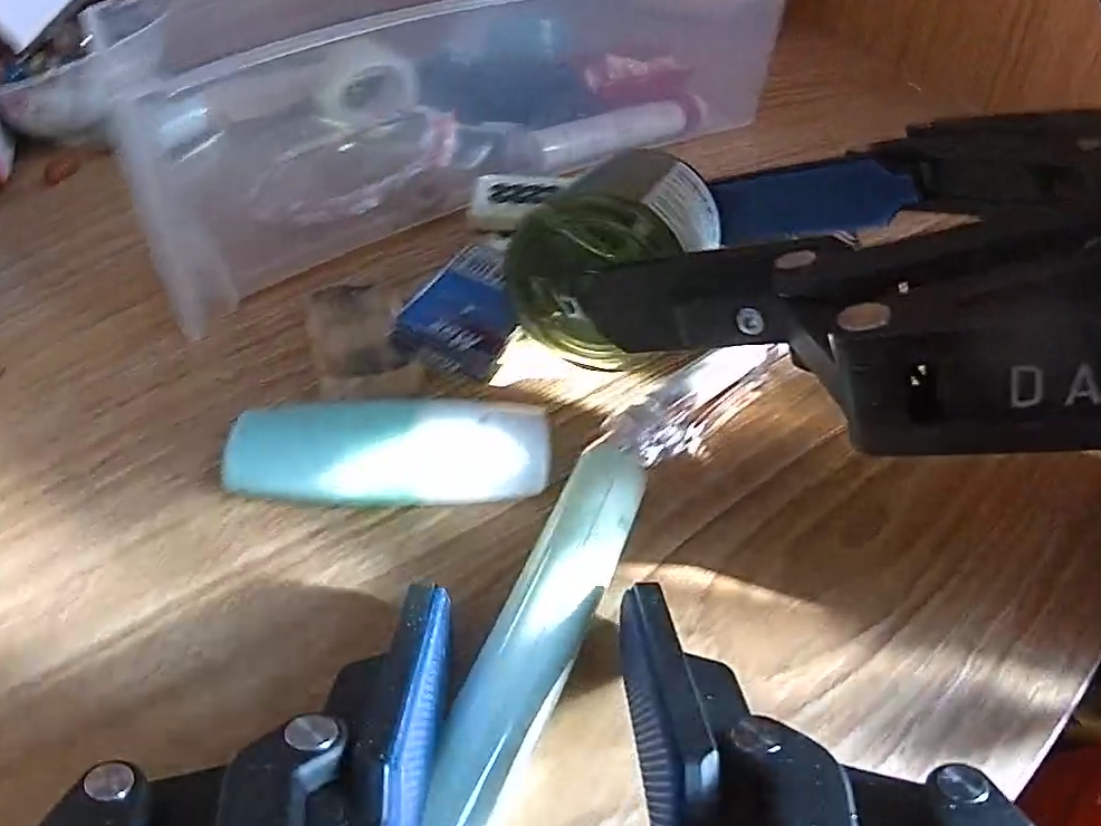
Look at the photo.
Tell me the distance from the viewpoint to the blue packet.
16.4cm.

